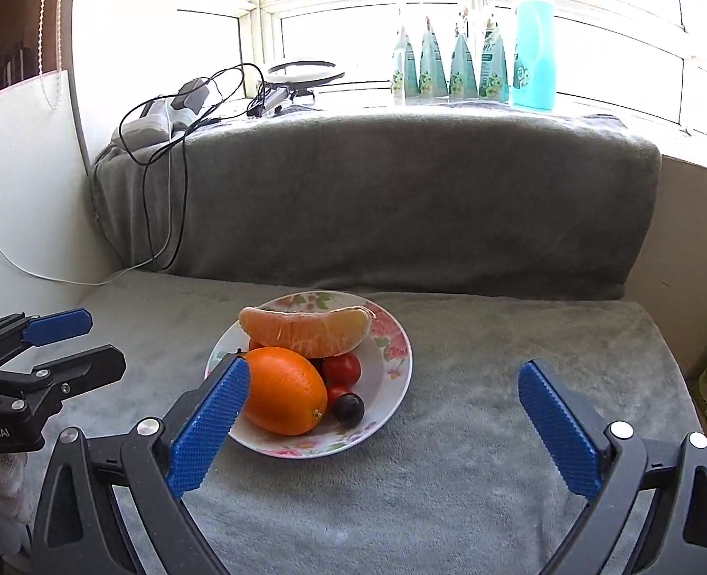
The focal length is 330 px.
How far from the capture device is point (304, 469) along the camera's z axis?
0.699 feet

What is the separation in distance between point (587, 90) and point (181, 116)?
1.18 metres

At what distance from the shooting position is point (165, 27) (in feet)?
1.49

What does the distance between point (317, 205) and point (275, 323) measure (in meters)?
0.16

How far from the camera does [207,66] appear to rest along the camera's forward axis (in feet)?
2.30

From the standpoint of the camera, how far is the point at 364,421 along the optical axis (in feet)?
0.73

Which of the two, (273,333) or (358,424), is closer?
(358,424)

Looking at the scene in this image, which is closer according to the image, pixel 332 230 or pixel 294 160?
pixel 294 160

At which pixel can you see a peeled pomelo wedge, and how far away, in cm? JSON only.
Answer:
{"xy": [307, 330], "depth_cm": 25.3}

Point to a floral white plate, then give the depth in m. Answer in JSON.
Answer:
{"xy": [396, 356], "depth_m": 0.264}

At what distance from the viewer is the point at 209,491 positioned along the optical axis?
0.20 metres

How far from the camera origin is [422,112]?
28.2cm

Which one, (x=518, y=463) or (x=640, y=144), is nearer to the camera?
(x=518, y=463)

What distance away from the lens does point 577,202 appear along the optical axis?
27.2 centimetres

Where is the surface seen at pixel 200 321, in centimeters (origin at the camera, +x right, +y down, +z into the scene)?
(-18.6, 4.3, 36.4)

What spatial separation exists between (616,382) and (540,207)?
194 mm

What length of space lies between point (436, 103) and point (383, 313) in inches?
20.13

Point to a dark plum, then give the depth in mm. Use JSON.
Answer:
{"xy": [350, 406], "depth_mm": 218}

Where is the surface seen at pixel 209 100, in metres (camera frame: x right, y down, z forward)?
(-0.259, -0.317, 0.458)

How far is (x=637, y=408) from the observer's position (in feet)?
0.61
